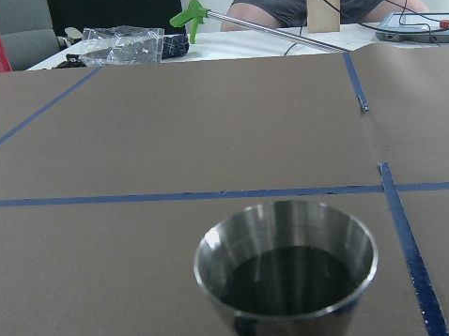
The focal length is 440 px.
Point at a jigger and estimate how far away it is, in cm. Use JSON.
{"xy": [285, 269], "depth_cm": 13.8}
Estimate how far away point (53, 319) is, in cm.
25.4
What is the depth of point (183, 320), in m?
0.25
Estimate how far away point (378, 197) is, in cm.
33.9
